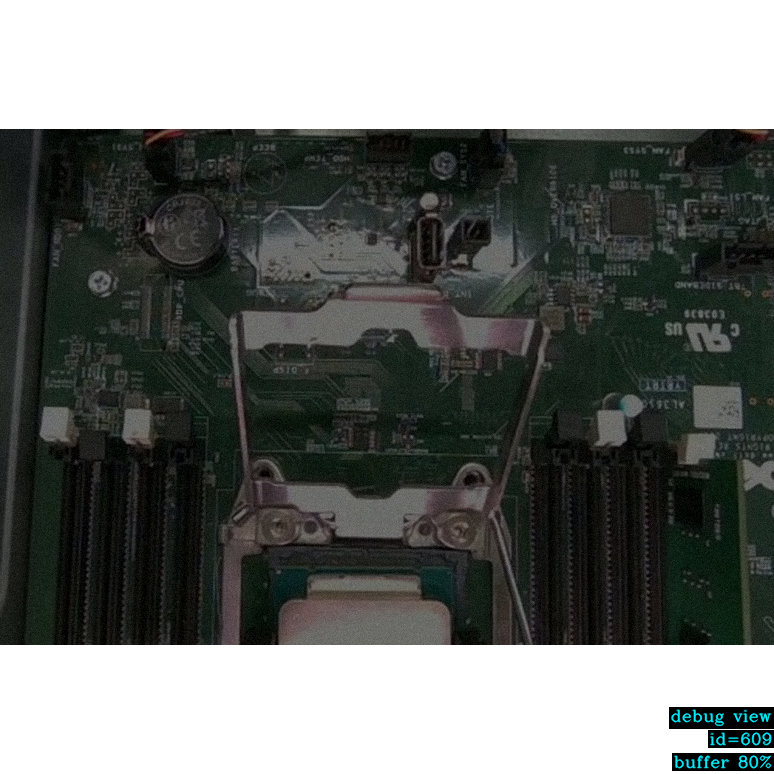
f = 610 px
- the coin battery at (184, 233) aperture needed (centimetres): 2
